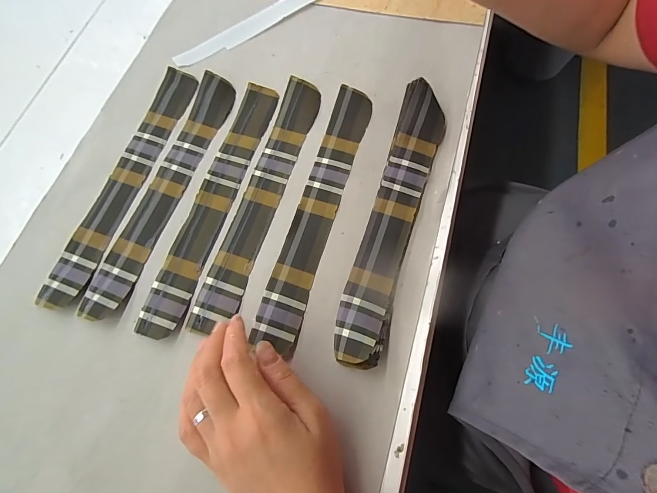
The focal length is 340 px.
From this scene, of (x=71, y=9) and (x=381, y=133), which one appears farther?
(x=71, y=9)

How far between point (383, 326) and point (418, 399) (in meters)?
0.06

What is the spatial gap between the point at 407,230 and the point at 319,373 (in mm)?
137

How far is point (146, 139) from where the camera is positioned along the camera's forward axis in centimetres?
34.2

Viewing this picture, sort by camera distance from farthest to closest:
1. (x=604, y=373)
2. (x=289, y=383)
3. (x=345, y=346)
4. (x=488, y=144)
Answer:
(x=488, y=144)
(x=345, y=346)
(x=289, y=383)
(x=604, y=373)

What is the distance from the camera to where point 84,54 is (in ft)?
1.25

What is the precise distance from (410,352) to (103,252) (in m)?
0.28

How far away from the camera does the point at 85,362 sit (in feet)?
0.89

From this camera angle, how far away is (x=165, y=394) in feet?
0.85

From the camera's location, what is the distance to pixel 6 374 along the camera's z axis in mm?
269

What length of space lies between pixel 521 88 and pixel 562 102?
73mm

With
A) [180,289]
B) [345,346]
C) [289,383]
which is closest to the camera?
[289,383]

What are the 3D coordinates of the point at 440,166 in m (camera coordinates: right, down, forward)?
(0.103, -0.073, 0.311)

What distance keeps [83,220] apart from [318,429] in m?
0.28

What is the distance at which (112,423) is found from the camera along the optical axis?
0.25m

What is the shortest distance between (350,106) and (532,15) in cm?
16.1

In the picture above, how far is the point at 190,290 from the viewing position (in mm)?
287

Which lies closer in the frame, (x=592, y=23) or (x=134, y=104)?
(x=592, y=23)

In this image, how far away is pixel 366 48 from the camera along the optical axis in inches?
14.30

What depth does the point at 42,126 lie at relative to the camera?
0.35 metres

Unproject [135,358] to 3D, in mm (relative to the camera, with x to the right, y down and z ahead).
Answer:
(-153, 89, 270)

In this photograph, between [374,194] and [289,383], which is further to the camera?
[374,194]

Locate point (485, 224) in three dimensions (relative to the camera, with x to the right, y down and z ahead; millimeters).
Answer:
(249, -35, 537)
